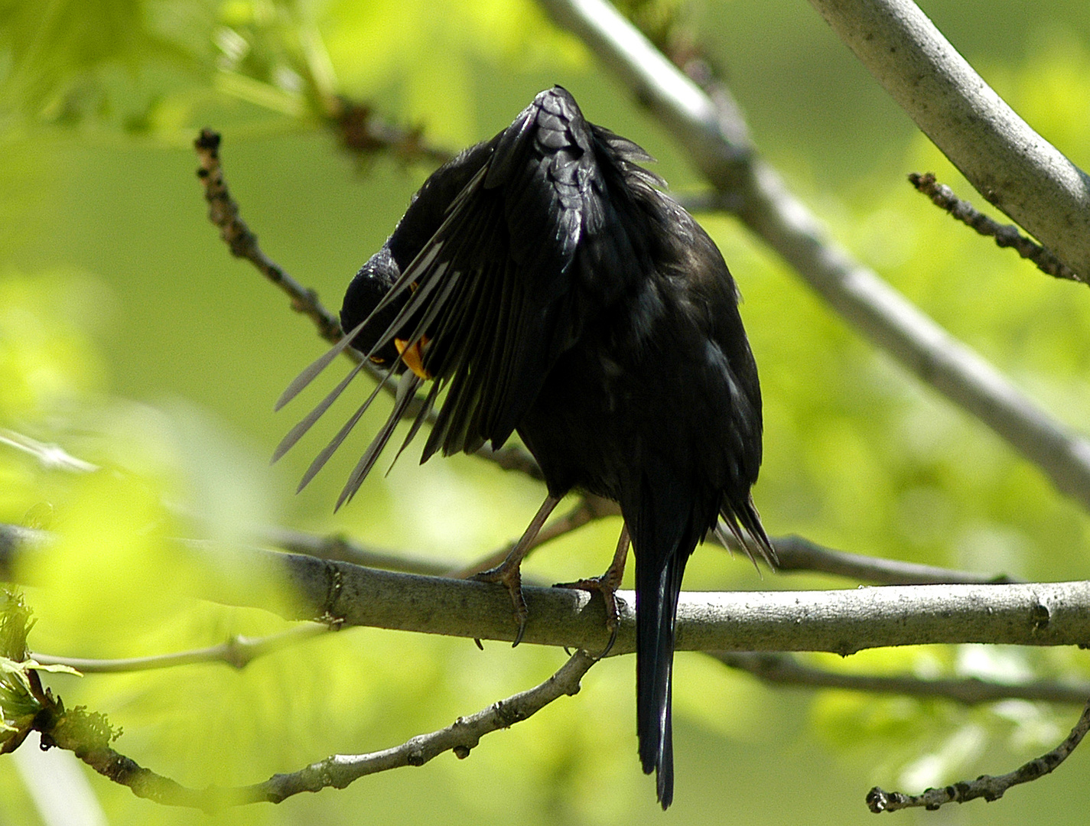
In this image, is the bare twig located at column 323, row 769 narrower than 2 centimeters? yes
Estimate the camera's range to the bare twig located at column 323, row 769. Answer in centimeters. ~46.9 centimeters
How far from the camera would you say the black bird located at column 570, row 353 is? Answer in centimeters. ~55.4 centimeters
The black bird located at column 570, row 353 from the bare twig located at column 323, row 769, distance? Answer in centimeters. ~16.2 centimeters
